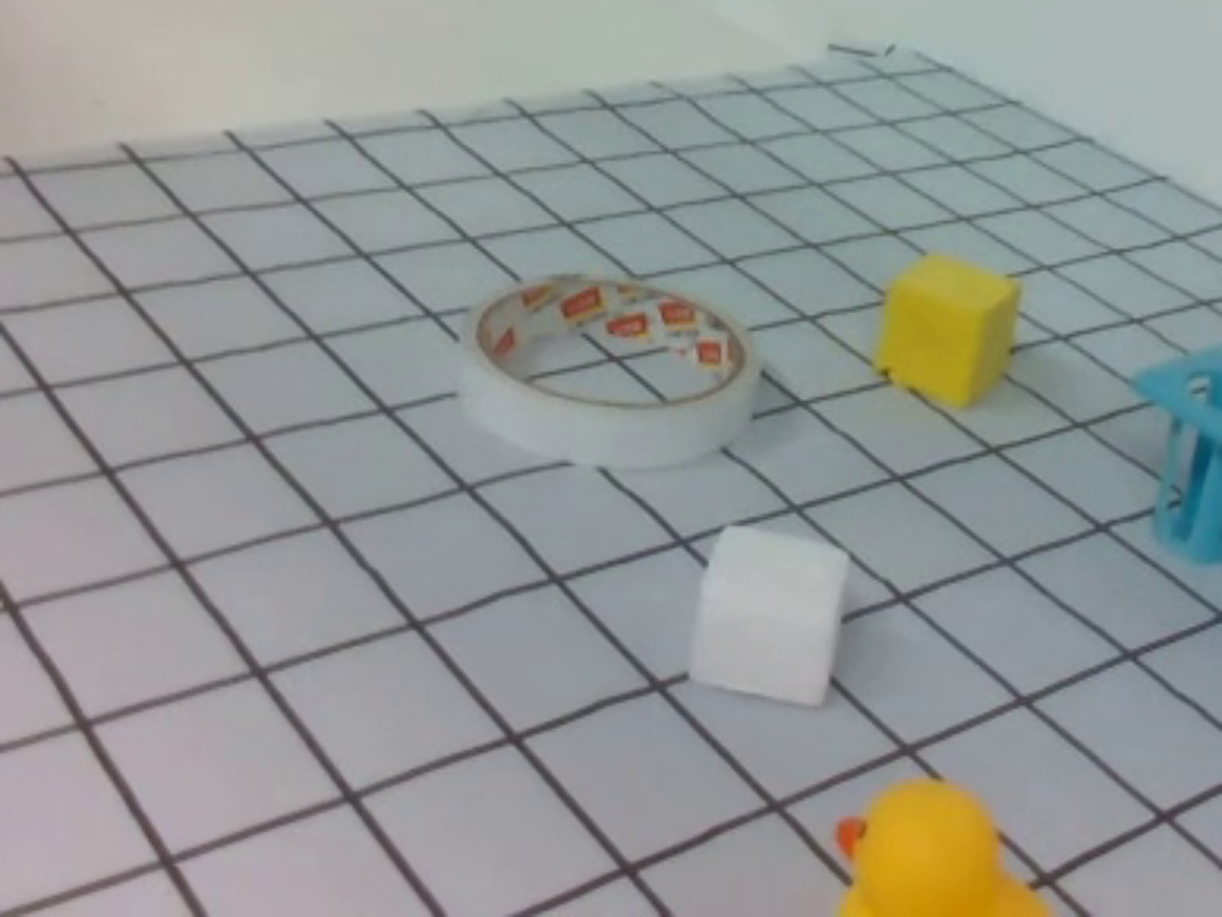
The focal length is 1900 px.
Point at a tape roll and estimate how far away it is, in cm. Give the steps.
Pixel: (559, 426)
Opposite edges: (462, 356), (756, 389)
Span in pixels = √((756 − 462)² + (389 − 356)²) = 296 px
Physical span ≈ 8.8 cm
Depth = focal length × physical span / span in pixels = 1900 × 8.8 / 296 = 56.5 cm
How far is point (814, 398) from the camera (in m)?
0.609
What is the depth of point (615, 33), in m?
1.025
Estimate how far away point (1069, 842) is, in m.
0.436
